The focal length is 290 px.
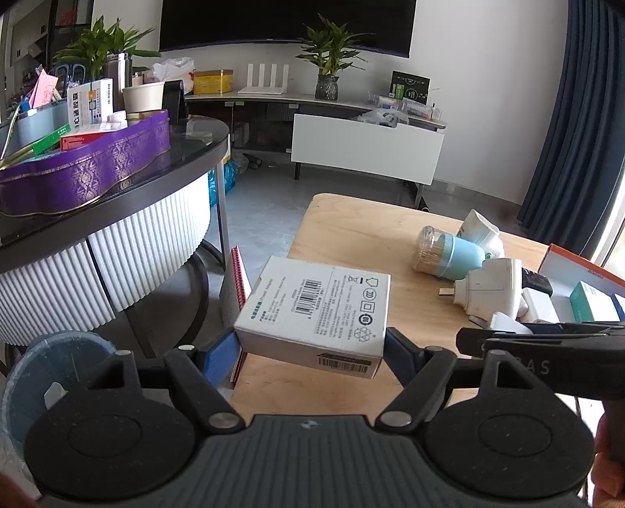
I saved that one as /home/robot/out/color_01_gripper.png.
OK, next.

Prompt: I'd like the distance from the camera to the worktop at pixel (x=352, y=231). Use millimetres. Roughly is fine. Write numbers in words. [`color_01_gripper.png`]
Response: Three hundred forty-four millimetres.

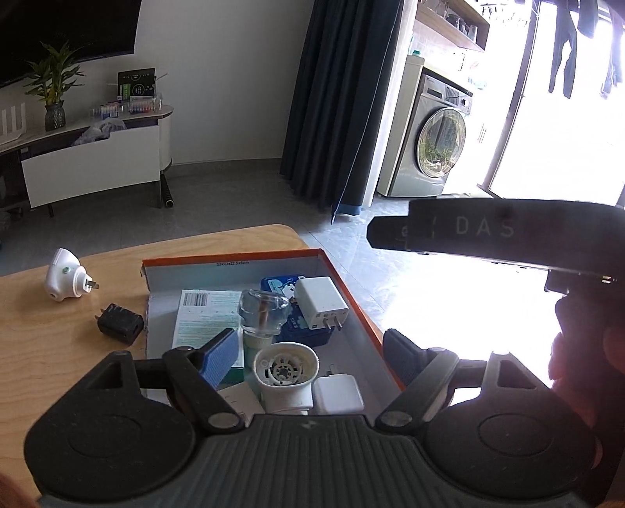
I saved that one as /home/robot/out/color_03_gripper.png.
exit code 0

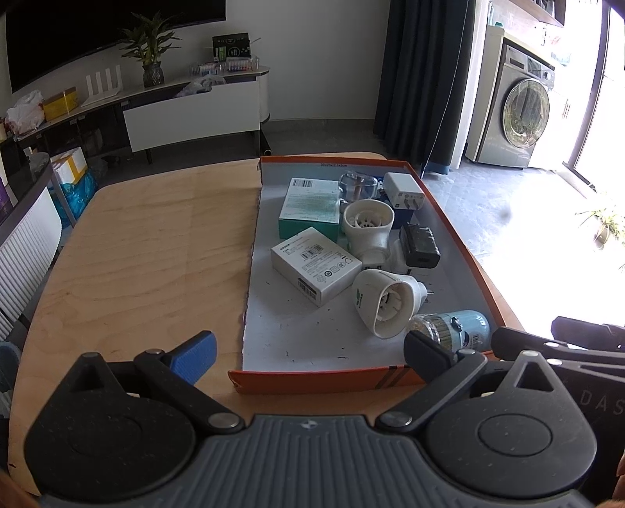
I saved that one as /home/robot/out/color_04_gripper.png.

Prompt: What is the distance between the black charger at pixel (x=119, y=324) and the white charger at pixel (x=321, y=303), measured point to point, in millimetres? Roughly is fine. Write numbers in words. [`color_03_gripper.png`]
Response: Two hundred eleven millimetres.

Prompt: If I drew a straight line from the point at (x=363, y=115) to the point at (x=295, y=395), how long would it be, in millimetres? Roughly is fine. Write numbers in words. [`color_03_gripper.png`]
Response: One thousand ninety millimetres.

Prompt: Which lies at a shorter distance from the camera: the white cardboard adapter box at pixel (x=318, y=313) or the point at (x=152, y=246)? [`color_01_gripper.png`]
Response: The white cardboard adapter box at pixel (x=318, y=313).

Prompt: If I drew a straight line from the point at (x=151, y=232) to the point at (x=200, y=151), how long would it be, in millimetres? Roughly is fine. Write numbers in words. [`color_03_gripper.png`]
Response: Six hundred thirty-eight millimetres.

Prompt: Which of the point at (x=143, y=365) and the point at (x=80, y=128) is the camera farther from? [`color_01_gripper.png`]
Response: The point at (x=80, y=128).

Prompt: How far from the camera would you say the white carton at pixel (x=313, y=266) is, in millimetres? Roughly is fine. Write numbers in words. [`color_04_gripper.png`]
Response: Two hundred seventy-six millimetres.

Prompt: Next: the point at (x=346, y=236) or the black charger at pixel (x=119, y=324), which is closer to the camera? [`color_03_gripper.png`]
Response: The black charger at pixel (x=119, y=324).

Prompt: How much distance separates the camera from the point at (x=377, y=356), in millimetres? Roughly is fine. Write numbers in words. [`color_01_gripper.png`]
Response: One hundred twenty-five millimetres.

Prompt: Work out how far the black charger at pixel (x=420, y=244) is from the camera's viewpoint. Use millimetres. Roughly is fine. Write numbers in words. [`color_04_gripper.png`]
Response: Two hundred seventy millimetres.

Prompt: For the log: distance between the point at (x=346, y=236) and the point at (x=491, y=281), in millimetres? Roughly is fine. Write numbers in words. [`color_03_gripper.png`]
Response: Seven hundred seventy-eight millimetres.

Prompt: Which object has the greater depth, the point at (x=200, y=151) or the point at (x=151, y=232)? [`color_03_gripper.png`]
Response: The point at (x=200, y=151).

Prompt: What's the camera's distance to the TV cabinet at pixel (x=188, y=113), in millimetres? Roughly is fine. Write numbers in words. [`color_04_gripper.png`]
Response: One thousand four millimetres.

